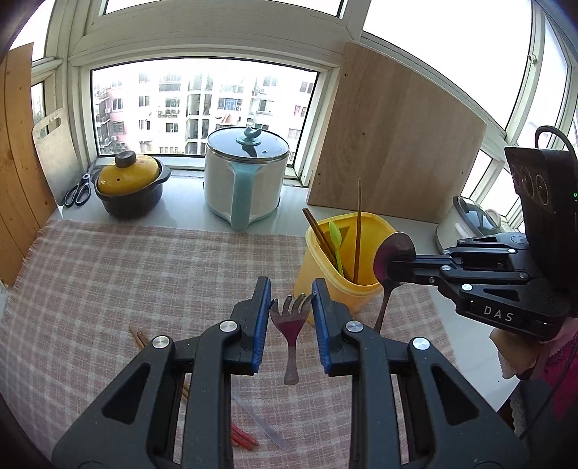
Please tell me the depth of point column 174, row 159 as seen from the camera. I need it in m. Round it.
Around 0.55 m.
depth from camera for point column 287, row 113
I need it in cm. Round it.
Around 53 cm.
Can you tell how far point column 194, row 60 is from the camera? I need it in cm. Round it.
Around 39 cm.
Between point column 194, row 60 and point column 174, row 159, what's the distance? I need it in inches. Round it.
Around 11 in.
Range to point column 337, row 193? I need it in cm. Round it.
Around 56 cm.
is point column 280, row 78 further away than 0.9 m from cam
No.
